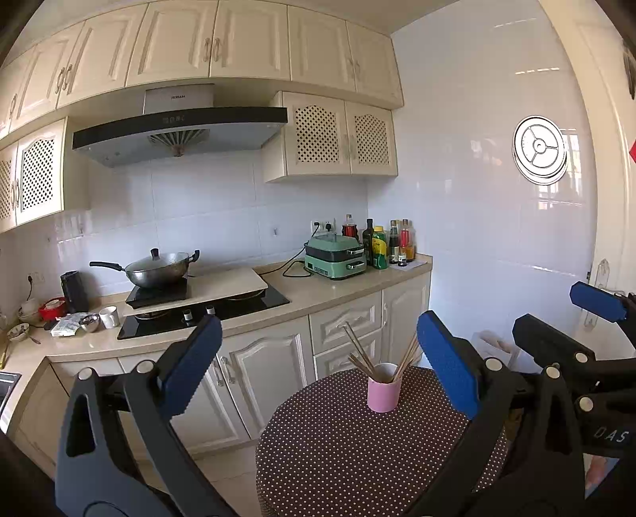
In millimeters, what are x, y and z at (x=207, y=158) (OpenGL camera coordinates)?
(-615, 484, -1189)

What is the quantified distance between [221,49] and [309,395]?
4.306 ft

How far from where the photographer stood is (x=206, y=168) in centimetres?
119.5

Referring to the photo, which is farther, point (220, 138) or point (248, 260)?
point (248, 260)

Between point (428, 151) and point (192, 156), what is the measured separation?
1.308 meters

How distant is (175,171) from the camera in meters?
1.111

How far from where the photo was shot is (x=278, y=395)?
95.3cm

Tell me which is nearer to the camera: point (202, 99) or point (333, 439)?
point (333, 439)

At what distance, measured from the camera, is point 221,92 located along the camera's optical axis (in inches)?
35.15

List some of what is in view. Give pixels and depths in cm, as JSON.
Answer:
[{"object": "pink cup", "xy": [384, 388], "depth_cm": 46.6}, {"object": "brown dotted cloth", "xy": [338, 449], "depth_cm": 38.7}]

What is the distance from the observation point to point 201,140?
960 mm

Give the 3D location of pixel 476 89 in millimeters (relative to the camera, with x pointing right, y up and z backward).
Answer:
(778, 776, -840)

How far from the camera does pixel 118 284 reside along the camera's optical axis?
1.021 m

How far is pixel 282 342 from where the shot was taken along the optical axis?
92.7 cm

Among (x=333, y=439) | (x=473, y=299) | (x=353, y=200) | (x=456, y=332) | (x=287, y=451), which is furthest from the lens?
(x=353, y=200)

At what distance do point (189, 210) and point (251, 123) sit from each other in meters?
0.633

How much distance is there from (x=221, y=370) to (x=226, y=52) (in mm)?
1313

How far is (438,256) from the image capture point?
128.1 cm
